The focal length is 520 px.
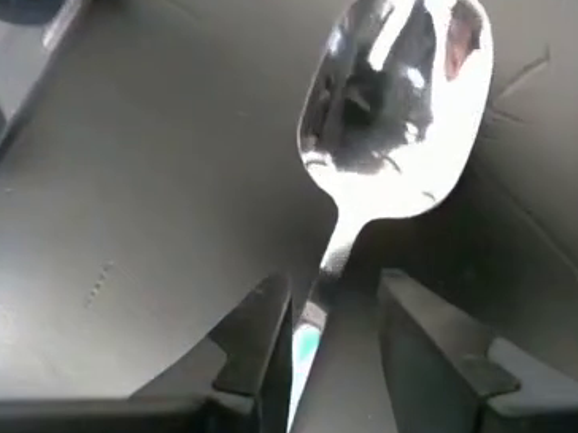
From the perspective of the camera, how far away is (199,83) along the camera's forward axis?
0.438 ft

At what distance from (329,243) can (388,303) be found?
0.029 meters

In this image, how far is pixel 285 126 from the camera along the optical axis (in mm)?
129

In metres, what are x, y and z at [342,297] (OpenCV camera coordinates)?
(0.014, 0.021, 0.132)

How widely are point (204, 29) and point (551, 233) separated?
0.320 feet

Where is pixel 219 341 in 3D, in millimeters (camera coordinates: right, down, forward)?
(-9, 17, 71)

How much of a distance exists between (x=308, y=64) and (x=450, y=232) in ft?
0.173

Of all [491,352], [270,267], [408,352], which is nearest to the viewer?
[491,352]

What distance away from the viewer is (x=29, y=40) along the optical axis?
0.464 ft

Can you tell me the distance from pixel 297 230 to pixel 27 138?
0.280 ft

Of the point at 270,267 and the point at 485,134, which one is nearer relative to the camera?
the point at 485,134

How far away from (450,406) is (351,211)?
0.182ft

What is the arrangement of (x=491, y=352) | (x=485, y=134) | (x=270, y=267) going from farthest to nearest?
(x=270, y=267)
(x=485, y=134)
(x=491, y=352)

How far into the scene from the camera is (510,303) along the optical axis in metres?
0.121

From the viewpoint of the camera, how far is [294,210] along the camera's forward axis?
0.434 ft

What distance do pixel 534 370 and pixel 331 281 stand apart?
0.071 meters

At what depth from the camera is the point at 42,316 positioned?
0.161m

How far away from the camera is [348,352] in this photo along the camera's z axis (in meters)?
0.134

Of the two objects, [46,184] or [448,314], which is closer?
[448,314]

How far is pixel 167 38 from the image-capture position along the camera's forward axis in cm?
13.4

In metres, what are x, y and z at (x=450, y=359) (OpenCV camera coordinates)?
(0.023, 0.020, 0.073)

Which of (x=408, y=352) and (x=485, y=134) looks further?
(x=485, y=134)

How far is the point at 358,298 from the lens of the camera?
0.430ft
